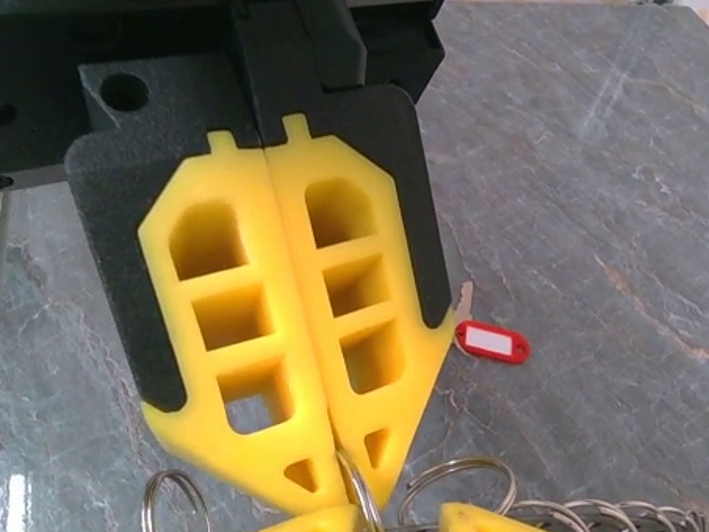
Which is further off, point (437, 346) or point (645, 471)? point (645, 471)
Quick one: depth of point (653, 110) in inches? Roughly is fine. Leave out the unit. 22
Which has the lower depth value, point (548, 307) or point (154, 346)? point (154, 346)
